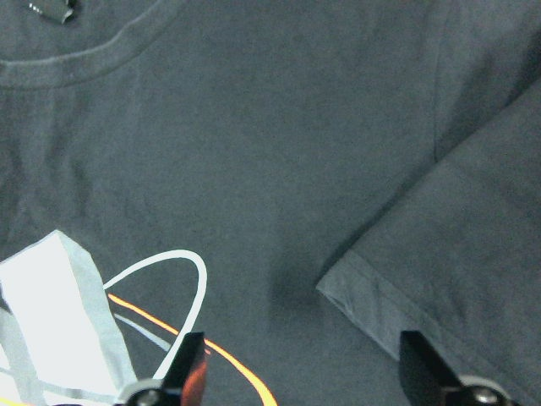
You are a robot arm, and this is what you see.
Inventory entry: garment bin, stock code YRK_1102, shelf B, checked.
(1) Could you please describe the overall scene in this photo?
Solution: A dark garment, which looks like a T-shirt, fills most of the view, with its curved neckline at the upper left and a sleeve at the right. Black gripper parts show along the bottom edge, and a white object with thin white and orange cables is at the lower left.
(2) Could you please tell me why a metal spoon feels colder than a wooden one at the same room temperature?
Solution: Metal conducts heat away from your hand faster than wood does.
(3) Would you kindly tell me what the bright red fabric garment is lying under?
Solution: The garment is dark grey or black, not red.
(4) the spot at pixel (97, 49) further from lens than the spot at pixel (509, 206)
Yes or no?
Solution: yes
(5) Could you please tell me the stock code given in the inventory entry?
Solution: YRK_1102
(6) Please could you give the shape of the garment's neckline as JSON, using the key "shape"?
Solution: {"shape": "curved"}
